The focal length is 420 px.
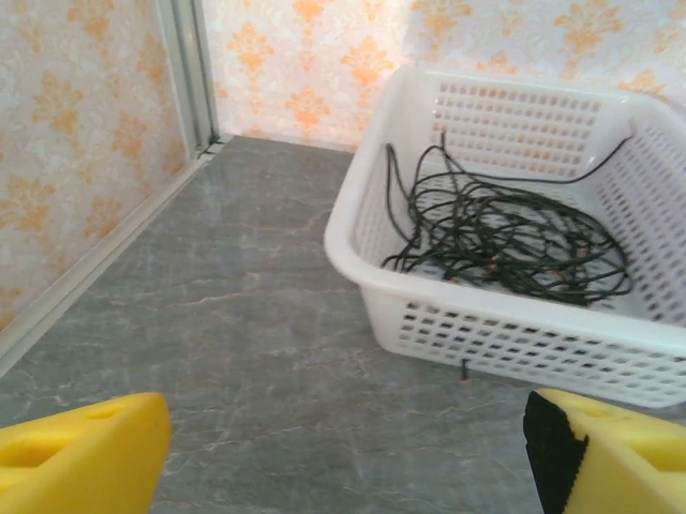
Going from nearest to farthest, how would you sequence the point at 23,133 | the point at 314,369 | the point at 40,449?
the point at 40,449 < the point at 314,369 < the point at 23,133

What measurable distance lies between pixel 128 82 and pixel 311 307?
323mm

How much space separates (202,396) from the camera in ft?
0.874

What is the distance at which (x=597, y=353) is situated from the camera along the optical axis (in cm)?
22.5

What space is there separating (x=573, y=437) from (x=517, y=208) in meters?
0.387

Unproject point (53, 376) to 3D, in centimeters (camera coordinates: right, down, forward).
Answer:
(-18.6, 7.7, 27.3)

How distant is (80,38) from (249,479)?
396 millimetres

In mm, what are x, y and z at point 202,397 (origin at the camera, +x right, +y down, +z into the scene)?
(-86, 89, 266)

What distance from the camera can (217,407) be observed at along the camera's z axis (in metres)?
0.262

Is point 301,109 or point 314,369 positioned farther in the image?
point 301,109

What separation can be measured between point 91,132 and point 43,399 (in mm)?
265

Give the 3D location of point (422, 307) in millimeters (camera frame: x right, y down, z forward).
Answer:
(46, 27, 229)

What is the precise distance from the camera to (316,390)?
0.274 meters

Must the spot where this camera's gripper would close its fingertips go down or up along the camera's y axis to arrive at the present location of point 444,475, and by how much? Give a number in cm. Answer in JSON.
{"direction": "down", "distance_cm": 8.8}

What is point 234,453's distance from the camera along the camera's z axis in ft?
0.791

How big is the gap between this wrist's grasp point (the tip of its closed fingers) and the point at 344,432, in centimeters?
17.4

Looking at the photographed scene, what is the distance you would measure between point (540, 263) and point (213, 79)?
1.466 feet

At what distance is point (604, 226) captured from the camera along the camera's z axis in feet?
1.313

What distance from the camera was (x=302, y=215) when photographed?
41.7 cm

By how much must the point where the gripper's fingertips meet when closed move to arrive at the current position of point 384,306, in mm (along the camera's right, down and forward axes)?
(25, -7, 147)

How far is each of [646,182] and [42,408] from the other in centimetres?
49.6

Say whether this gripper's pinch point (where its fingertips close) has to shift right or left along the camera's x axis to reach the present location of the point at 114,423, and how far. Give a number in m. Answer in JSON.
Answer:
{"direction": "left", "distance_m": 0.042}

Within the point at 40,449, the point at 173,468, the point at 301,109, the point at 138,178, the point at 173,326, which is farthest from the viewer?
the point at 301,109

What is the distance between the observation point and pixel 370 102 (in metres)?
0.508

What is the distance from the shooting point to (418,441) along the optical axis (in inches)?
9.86

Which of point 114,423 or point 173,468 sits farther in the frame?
point 173,468

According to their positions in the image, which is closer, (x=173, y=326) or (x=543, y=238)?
(x=173, y=326)
